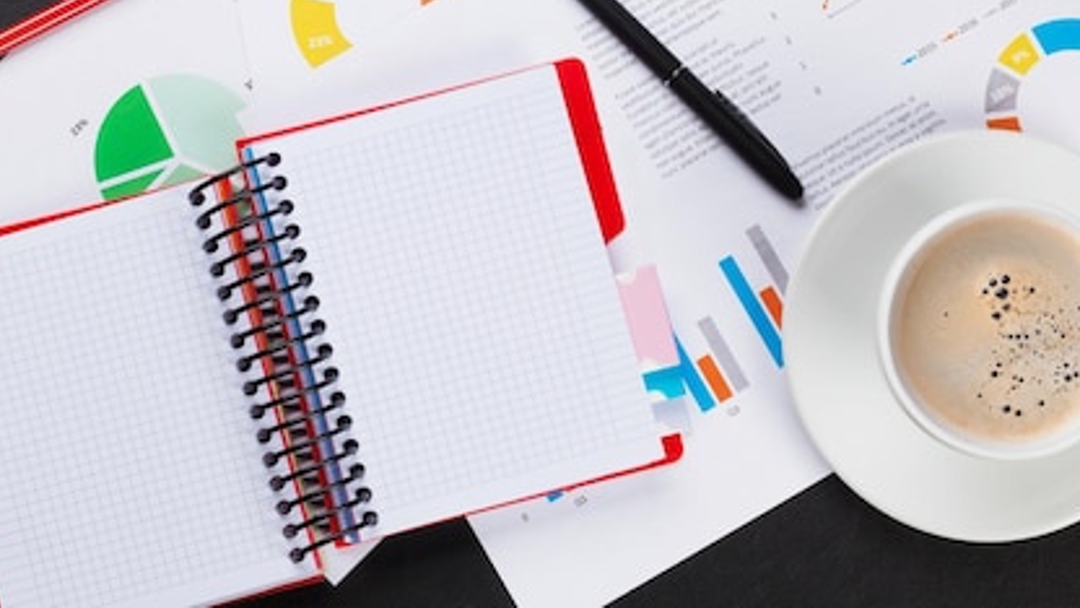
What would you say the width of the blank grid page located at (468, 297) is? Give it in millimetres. 99
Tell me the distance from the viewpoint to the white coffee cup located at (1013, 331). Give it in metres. 0.789
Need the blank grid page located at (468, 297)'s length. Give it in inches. 5.5
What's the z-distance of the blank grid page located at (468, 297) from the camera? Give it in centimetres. 80.8
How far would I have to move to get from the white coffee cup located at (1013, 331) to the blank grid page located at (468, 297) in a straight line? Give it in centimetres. 18.6
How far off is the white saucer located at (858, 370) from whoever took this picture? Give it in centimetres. 80.8
